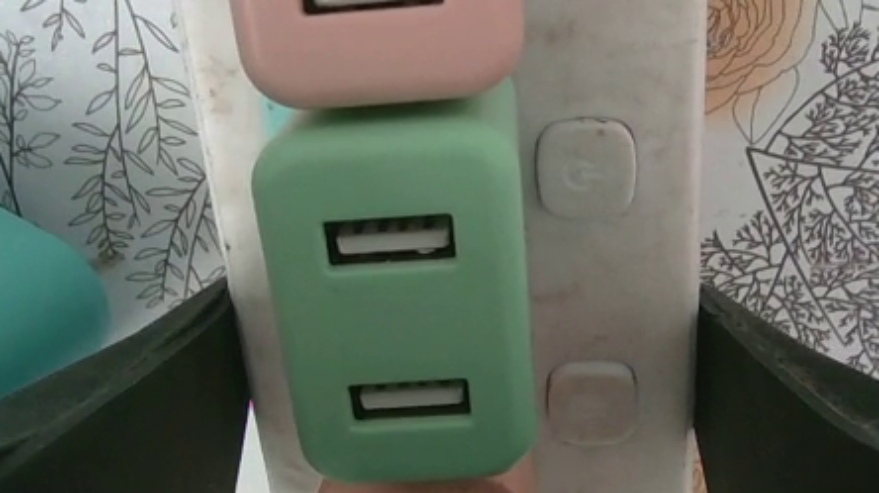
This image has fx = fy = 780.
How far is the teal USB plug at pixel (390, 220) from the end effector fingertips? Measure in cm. 6.2 cm
